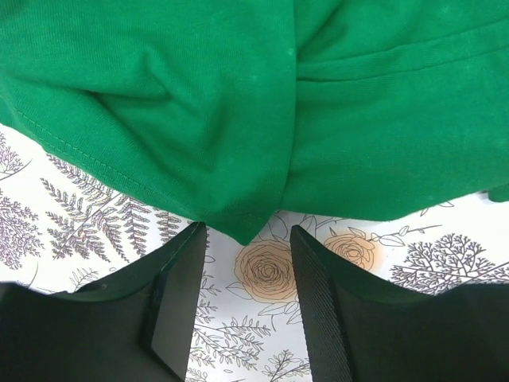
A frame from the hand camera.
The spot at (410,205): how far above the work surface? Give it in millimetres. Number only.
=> 21
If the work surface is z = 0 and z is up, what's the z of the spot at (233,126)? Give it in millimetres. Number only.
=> 25
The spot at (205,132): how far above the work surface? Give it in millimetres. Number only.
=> 28
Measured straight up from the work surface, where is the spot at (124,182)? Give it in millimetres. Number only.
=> 33
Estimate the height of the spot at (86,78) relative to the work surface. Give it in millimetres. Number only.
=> 36
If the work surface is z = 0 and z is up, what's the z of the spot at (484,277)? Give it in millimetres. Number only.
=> 0
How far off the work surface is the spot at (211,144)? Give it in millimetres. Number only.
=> 25
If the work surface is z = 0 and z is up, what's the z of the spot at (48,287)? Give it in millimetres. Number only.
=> 0
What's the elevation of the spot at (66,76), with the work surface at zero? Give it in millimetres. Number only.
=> 37
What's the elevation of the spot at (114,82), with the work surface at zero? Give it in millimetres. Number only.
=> 33
